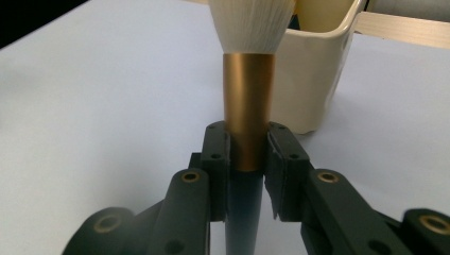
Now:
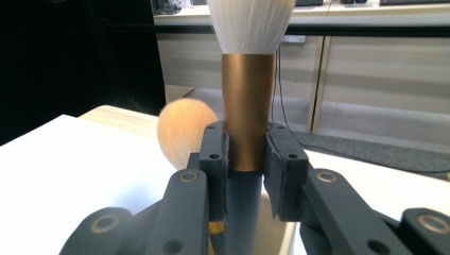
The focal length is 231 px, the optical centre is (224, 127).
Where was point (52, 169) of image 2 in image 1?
[115, 28]
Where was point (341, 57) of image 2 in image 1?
out of view
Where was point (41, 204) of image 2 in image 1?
[115, 50]
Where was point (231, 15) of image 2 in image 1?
moved
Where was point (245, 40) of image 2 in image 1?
moved
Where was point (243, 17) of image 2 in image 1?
moved
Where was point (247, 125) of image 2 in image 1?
moved
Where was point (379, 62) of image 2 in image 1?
out of view
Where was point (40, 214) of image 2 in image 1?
[116, 56]
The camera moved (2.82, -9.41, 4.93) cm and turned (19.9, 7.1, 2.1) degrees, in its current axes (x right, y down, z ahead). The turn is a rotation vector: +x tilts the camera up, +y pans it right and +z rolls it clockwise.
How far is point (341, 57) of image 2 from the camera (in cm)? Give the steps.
Match in image 1: out of view, so can't triangulate
Depth by eye ≈ 119.7 cm
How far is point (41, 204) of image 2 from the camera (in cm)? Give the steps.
Match in image 1: (115, 50)
Lens distortion: small
Corrected for the turn = (115, 50) rotated by (-19.9, -7.1, -2.1) degrees = (83, 135)
Shift in y = 135 - 204 = -69 px
Pixels from centre = 135 - 127 = 8 px
Depth = (focal length × move down - pixels from centre × move ahead) / shift = (231 × (-9.41) - 8 × 4.93) / (-69) = (-2173.71 - 39.44) / (-69) = -2213.15 / (-69) = 32.1 cm
